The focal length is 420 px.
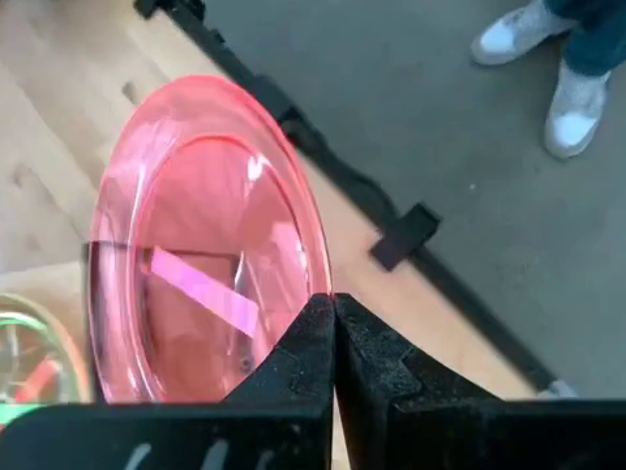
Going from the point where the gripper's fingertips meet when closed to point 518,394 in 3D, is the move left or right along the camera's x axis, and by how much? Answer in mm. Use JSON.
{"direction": "right", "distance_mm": 153}

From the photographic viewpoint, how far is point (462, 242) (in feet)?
3.526

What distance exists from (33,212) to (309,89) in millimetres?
906

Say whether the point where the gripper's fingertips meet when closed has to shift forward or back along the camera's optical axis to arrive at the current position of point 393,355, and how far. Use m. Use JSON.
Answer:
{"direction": "back", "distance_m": 0.040}

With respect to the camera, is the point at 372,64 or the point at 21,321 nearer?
the point at 21,321

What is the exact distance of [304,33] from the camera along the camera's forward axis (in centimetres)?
125.9

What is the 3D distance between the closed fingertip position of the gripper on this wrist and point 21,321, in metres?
0.269

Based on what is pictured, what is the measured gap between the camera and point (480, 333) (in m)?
0.344

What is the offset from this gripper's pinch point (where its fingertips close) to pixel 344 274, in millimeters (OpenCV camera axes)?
(21, 15, 267)

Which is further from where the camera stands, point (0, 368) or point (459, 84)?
point (459, 84)

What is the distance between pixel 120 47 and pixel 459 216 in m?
0.865

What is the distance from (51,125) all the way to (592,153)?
1124 mm

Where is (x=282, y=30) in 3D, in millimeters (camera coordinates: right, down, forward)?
(-94, -618, 1279)

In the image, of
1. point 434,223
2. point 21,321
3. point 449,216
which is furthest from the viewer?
point 449,216

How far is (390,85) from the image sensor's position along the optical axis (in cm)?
117.6

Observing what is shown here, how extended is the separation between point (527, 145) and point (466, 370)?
0.899m

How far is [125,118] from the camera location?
46.4cm

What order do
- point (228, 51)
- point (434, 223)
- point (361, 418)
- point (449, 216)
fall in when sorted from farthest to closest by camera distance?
point (449, 216) → point (228, 51) → point (434, 223) → point (361, 418)

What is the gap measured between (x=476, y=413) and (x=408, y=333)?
1.086ft

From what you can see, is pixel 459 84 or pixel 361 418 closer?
pixel 361 418

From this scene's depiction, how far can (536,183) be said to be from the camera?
3.451 ft

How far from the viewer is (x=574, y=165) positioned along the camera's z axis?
1.036 meters

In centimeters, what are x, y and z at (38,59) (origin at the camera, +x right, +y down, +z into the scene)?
(-34.2, -21.8, 51.3)

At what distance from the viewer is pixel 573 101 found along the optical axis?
959 millimetres

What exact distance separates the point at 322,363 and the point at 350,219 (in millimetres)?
320

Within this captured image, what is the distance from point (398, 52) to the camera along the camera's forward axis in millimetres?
1183

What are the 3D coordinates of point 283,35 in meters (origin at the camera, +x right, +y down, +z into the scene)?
(-0.089, -0.601, 1.275)
